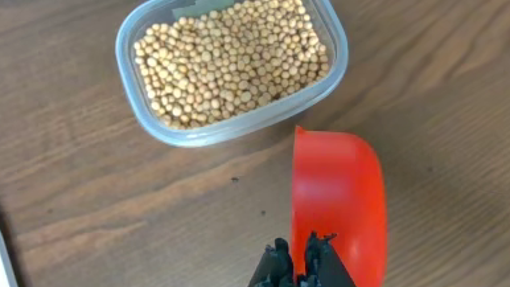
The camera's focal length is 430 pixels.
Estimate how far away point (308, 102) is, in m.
0.304
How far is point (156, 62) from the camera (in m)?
0.320
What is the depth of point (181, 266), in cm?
33.0
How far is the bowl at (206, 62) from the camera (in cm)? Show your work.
Real size ~ 16.0 cm
Endpoints: (125, 92), (336, 15)
Apparent size = sqrt((336 - 125)**2 + (92 - 15)**2) = 225 px
Distance = focal length * real size / apparent size = 430 * 16.0 / 225 = 30.6 cm
